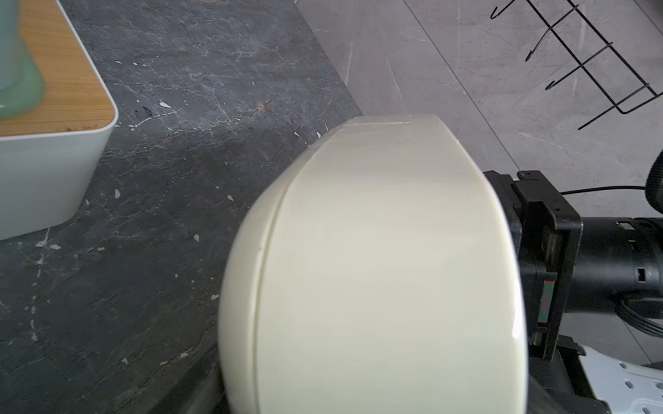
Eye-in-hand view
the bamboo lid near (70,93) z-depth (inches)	5.6
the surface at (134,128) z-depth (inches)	10.2
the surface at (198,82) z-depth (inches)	13.0
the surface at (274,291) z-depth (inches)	2.3
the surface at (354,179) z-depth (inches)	2.7
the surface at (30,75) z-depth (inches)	5.0
